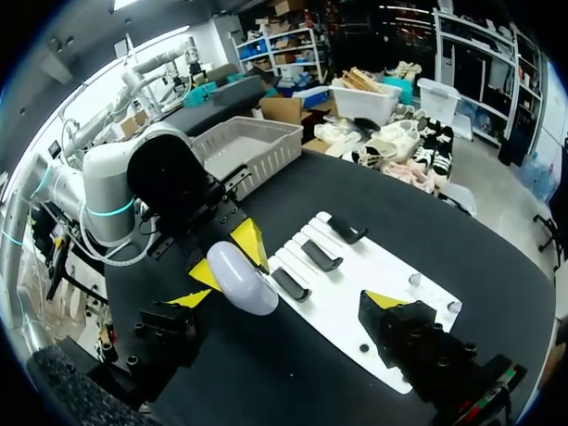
[request] Please estimate how far point (271, 147) lies from point (427, 82). Use millimetres.
[reply] ~1353 mm
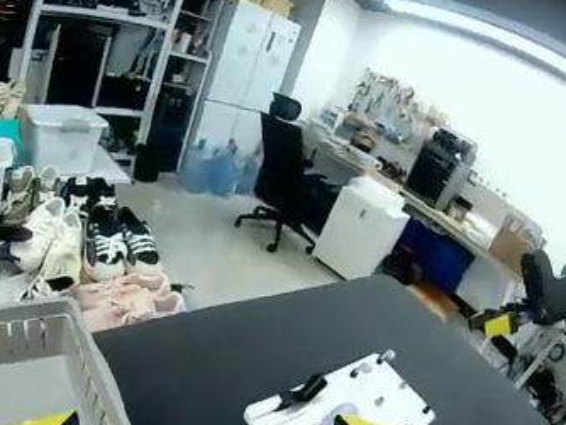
[request] Please estimate how far point (204, 244) lies from point (419, 107). Use millimetres.
[reply] ~2542 mm
